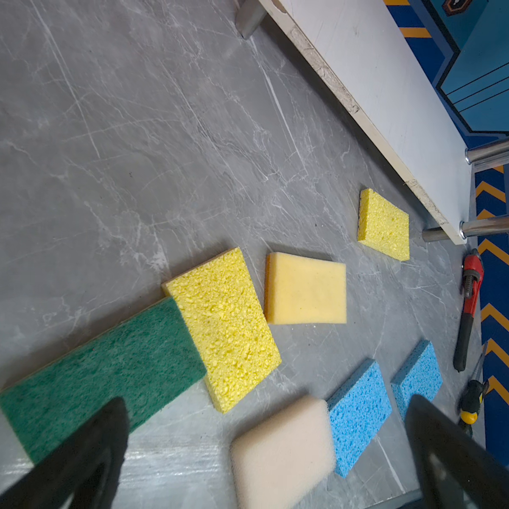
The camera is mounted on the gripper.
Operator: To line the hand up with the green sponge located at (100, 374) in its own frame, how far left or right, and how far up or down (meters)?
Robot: left 0.114 m, down 0.070 m
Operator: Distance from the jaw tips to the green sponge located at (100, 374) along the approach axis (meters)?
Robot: approximately 0.075 m
